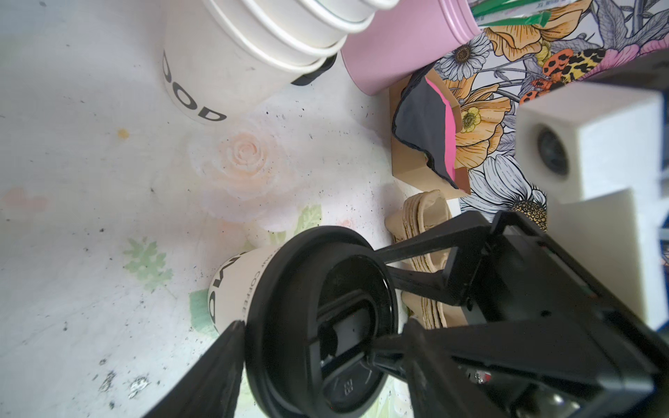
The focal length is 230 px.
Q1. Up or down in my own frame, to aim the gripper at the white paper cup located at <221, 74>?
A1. Go up.

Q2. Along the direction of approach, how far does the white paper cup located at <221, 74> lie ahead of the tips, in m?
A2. Something like 0.095 m.

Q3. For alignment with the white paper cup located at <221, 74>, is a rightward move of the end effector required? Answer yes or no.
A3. No.

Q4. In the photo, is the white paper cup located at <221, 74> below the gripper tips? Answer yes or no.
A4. No.

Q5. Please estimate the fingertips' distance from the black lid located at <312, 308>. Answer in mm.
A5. Something like 13 mm.

